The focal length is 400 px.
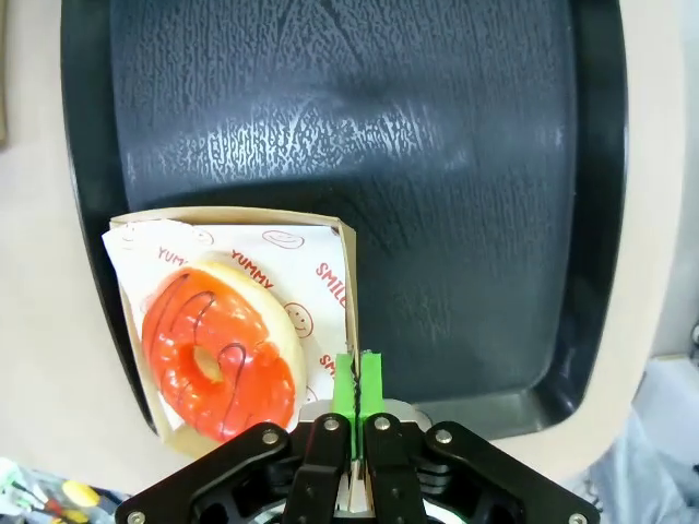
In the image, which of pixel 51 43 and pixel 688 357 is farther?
pixel 688 357

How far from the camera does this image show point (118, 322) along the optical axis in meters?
0.203

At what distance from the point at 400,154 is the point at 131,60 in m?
0.153

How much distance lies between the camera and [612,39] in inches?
5.72

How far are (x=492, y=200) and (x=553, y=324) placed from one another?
93 mm

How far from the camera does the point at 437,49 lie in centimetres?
17.1

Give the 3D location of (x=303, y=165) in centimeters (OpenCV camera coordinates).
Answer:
(-2.3, -5.2, 19.1)

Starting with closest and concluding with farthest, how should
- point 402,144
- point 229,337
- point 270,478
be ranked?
point 270,478 → point 229,337 → point 402,144

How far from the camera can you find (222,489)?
0.269 feet

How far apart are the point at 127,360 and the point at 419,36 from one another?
0.793ft

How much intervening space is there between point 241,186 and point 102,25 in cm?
12.6

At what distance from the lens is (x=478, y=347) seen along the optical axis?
0.230 m

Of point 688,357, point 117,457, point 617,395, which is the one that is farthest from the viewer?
point 688,357

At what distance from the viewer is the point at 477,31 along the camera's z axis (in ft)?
0.547

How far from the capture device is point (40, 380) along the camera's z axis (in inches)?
10.04

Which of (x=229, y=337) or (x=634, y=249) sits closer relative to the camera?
(x=229, y=337)

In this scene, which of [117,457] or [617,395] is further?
[117,457]

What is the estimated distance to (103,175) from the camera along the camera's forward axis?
18.0 cm

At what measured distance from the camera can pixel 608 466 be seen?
1.482 meters

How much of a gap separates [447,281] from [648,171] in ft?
0.501

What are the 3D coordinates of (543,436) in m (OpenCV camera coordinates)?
(0.154, 0.132, 0.272)

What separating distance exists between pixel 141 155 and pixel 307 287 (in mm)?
120

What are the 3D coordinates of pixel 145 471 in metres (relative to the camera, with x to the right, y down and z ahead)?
(-0.182, 0.179, 0.289)
